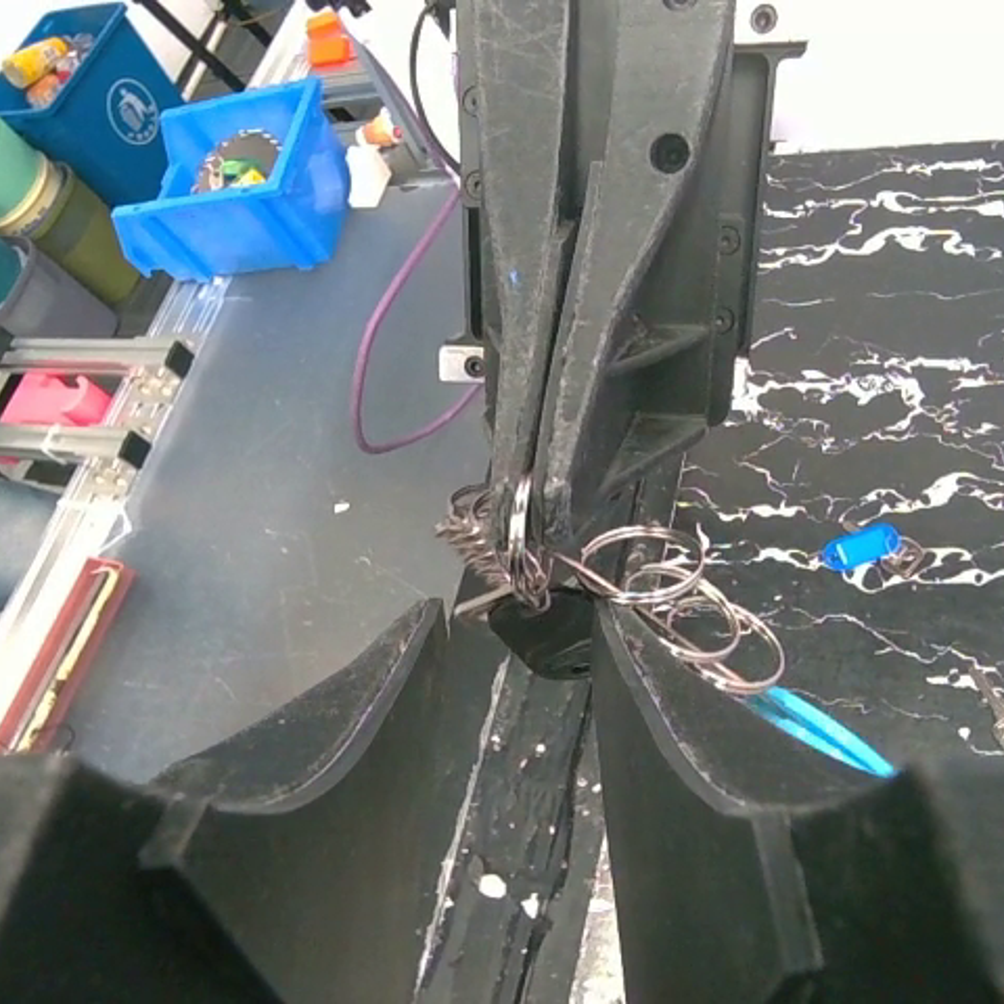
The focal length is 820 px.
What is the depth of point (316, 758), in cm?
7.8
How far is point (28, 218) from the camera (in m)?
1.98
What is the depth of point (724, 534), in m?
0.58
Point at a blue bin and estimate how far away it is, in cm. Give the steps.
Location: (281, 220)
Edge pixels: (212, 101), (245, 270)
Size in the image = √((245 - 212)² + (270 - 101)²) = 172 px
Actual size ≈ 18.3 cm
Depth = focal length × actual size / size in the image = 820 × 18.3 / 172 = 87.2 cm
